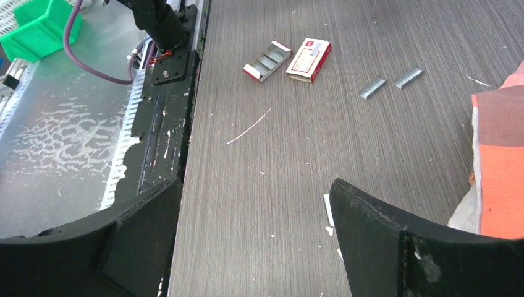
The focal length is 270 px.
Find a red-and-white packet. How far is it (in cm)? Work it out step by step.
Pixel: (309, 60)
Opposite edges: (297, 80), (320, 39)
Size in pixels = √((320 − 297)² + (80 − 39)²) = 47 px
Real size ≈ 7.2 cm
Distance = focal length × real size / size in pixels = 270 × 7.2 / 47 = 41.4 cm
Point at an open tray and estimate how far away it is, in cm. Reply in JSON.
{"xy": [253, 72], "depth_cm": 40.7}
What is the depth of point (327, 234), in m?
0.283
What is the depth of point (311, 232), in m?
0.289
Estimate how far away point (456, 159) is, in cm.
27.5
